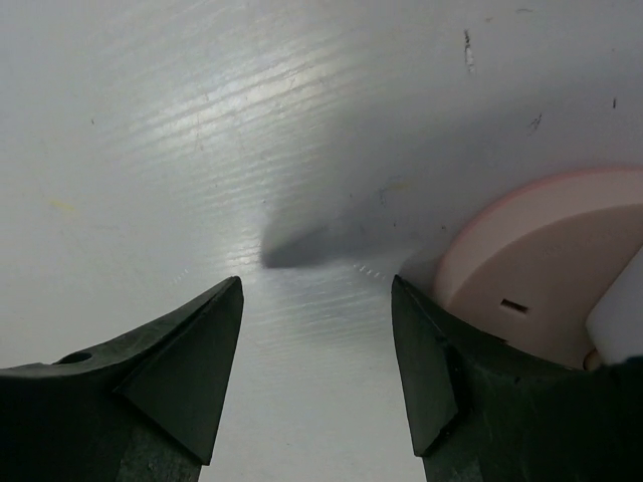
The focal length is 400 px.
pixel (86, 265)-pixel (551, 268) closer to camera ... Pixel (551, 268)
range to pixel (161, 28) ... 12.6 cm
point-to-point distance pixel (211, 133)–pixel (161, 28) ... 3.6 cm
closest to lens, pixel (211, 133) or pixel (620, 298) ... Pixel (620, 298)
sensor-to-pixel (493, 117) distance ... 11.5 cm
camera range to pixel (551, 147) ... 11.5 cm
